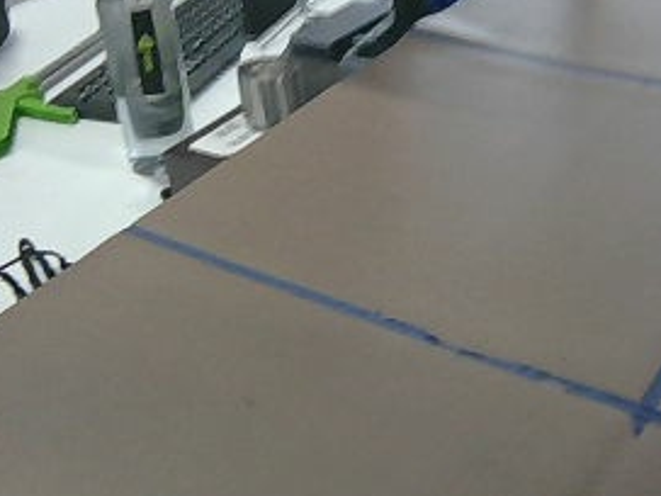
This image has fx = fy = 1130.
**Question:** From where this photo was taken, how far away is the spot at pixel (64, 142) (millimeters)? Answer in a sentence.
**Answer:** I'd say 1191 mm.

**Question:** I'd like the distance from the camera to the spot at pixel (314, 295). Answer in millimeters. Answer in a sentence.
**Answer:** The depth is 746 mm.

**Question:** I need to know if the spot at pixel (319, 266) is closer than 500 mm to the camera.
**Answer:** No.

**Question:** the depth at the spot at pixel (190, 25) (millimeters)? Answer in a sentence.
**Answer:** It's about 1402 mm away.

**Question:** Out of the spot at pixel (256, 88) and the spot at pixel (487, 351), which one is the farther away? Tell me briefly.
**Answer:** the spot at pixel (256, 88)

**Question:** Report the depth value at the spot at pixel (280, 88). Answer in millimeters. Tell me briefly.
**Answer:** Close to 1020 mm.

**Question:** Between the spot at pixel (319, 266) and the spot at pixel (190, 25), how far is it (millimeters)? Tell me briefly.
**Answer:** Best guess: 711 mm.

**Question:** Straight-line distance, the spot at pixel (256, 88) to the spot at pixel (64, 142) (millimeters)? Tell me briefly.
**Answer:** ~275 mm

